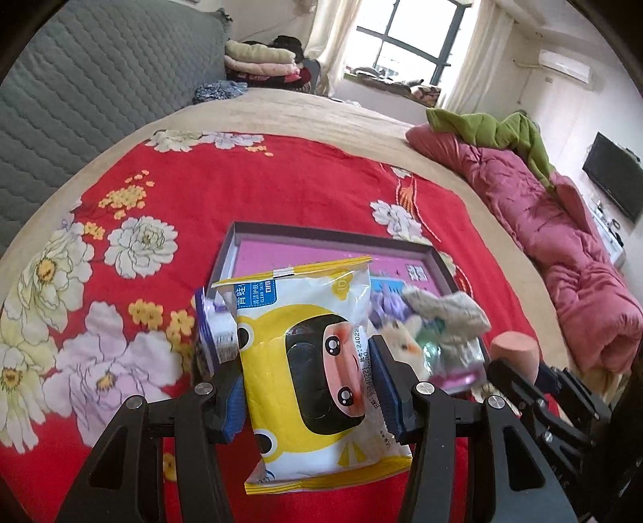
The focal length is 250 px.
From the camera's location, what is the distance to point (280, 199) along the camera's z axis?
395 millimetres

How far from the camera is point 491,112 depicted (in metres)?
2.02

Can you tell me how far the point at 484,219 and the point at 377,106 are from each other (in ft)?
7.81

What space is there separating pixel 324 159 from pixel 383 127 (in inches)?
32.29

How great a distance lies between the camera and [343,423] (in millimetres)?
90

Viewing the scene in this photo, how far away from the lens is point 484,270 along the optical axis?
1.334 ft

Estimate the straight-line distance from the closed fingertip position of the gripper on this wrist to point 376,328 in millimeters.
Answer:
97

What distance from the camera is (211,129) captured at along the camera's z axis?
0.56 meters

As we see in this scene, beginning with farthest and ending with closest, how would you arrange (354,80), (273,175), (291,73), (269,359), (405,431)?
1. (354,80)
2. (291,73)
3. (273,175)
4. (269,359)
5. (405,431)

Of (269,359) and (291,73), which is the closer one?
(269,359)

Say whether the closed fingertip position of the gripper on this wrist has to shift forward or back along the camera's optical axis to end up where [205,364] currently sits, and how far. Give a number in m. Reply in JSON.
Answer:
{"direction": "forward", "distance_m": 0.035}

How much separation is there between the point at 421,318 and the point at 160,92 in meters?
1.06

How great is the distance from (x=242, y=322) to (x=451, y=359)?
20.2 cm

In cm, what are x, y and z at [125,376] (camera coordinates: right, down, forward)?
(-17.4, 9.1, 16.1)

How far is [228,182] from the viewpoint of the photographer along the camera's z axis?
39.0 cm

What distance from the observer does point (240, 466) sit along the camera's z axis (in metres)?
0.14

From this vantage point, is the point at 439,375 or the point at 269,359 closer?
the point at 269,359

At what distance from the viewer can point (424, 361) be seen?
0.619 ft

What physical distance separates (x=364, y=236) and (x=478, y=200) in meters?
0.67

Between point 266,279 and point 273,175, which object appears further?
point 273,175

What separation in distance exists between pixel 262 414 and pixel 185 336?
0.538ft

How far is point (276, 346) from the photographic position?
96 millimetres

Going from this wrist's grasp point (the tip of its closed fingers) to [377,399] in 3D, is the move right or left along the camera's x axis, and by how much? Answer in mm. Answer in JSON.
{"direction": "right", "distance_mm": 27}

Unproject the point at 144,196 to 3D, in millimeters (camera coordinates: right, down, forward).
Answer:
(-275, -125, 309)

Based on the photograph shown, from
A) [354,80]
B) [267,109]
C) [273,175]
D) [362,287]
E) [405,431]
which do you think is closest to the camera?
[405,431]

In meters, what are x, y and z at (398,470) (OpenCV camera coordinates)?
(0.036, 0.086, 0.080)

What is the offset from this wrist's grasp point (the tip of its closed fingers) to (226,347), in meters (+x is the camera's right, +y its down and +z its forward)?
(-0.056, 0.010, 0.012)
